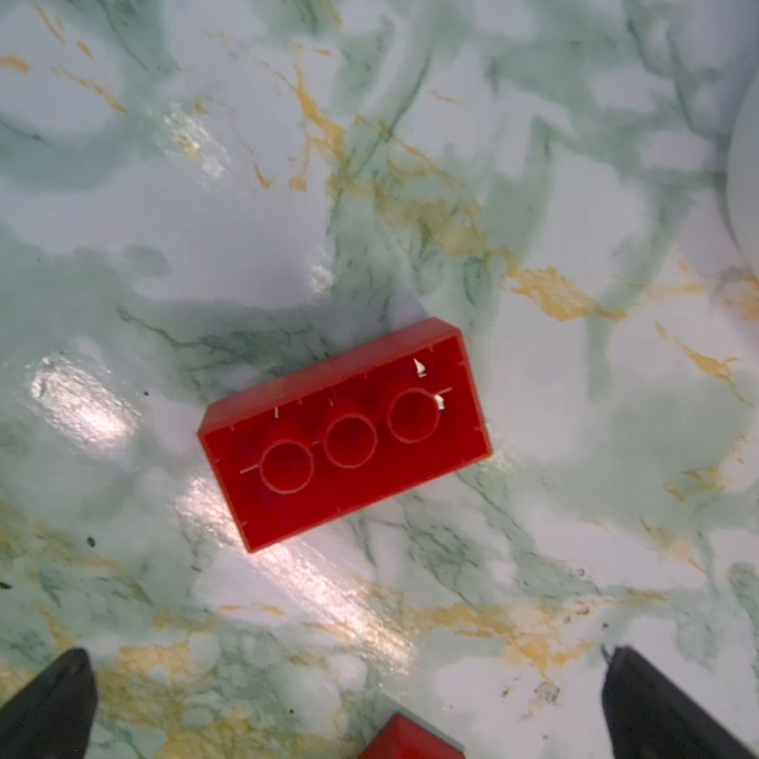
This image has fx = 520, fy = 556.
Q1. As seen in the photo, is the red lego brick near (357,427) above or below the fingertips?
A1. above

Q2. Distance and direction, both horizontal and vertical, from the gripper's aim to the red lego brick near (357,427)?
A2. right: 0.2 in / up: 0.8 in

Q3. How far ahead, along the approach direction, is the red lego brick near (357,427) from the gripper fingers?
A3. about 1.9 in

